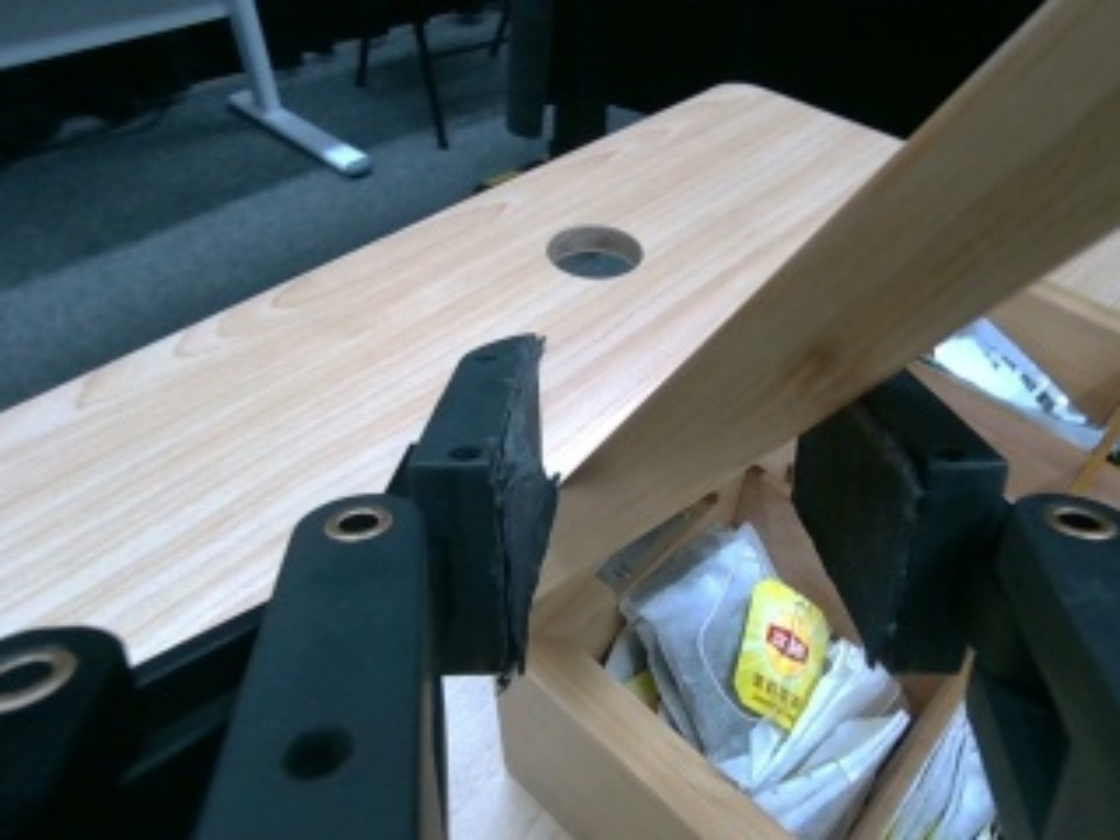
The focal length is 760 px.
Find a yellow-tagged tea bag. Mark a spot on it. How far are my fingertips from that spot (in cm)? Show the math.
Where the fingertips would meet: pixel (687, 433), depth ≈ 11.2 cm
Yellow-tagged tea bag: pixel (785, 635), depth ≈ 18.7 cm
Ahead = object depth - fingertip depth = 18.7 - 11.2 = 7.5 cm
Right of the fingertips ≈ 3.1 cm
Down from the fingertips ≈ 5.1 cm
Distance = sqrt(ahead^2 + right^2 + down^2) = sqrt(7.5^2 + 3.1^2 + 5.1^2) = 9.6 cm
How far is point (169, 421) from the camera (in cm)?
29.7
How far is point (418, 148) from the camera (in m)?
1.80
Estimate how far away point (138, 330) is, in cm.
129.7
